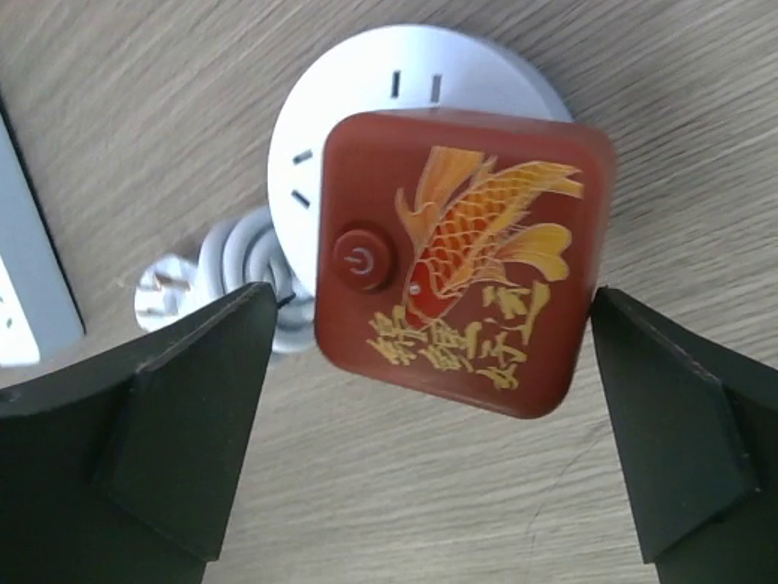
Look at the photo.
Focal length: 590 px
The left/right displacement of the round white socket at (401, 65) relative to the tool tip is 9 mm to the left.
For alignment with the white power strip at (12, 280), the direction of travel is left.
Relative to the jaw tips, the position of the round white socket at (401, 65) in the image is higher.
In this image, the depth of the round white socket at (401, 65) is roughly 170 mm.
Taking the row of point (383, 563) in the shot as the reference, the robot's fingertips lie above it.
